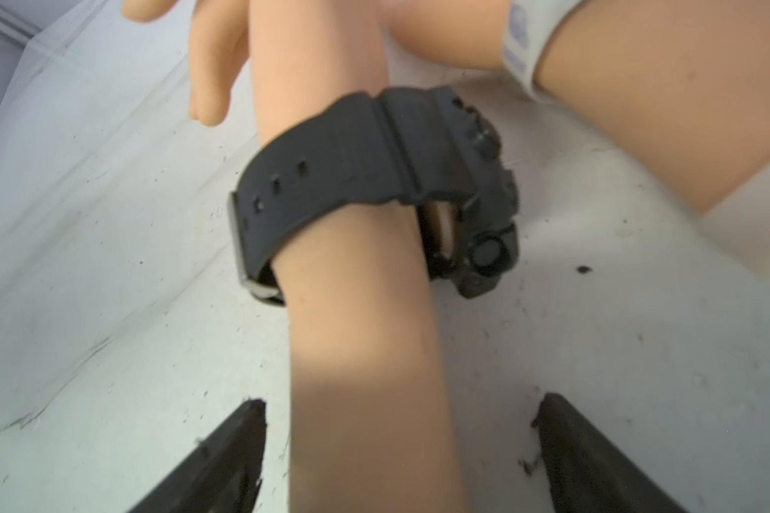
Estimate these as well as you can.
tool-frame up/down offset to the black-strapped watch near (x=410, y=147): 7 cm up
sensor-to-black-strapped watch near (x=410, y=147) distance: 7 cm
